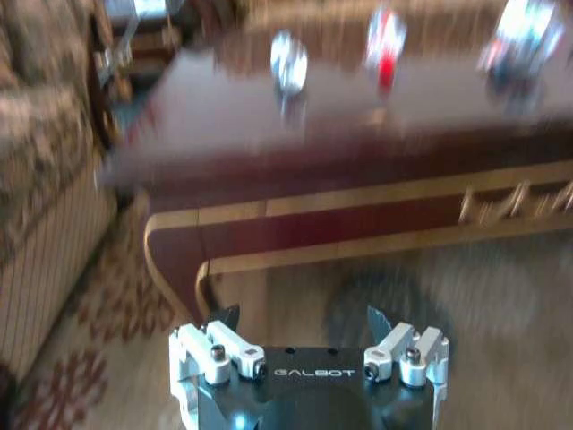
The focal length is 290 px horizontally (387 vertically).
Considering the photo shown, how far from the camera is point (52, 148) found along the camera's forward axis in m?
0.809

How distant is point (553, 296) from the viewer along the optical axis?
824mm

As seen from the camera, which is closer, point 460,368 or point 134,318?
point 460,368

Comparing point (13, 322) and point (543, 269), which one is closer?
point (13, 322)

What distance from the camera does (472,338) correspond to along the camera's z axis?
0.767m

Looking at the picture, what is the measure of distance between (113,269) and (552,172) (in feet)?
4.067

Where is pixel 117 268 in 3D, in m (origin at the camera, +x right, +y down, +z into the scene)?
(-0.616, 0.136, 1.029)

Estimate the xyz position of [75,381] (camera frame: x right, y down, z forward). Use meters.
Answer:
(-0.588, 0.336, 0.787)

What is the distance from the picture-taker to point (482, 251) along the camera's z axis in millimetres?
946

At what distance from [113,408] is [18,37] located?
95.8 cm

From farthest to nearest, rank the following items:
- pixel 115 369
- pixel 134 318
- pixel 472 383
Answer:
pixel 134 318 > pixel 115 369 > pixel 472 383

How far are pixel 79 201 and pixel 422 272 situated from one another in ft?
3.693

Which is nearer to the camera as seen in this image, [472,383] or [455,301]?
[472,383]

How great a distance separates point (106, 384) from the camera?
30.52 inches

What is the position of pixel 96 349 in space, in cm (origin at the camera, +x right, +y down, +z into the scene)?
(-56.7, 29.0, 83.9)

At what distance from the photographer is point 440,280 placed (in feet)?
2.927

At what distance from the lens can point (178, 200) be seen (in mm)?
537

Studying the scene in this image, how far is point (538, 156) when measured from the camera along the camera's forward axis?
54.9cm

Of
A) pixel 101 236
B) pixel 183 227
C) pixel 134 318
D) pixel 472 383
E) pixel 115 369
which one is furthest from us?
pixel 101 236

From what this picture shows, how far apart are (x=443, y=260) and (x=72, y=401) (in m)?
1.115

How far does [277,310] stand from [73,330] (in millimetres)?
628

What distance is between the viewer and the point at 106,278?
39.58 inches

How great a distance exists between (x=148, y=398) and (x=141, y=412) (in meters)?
0.027
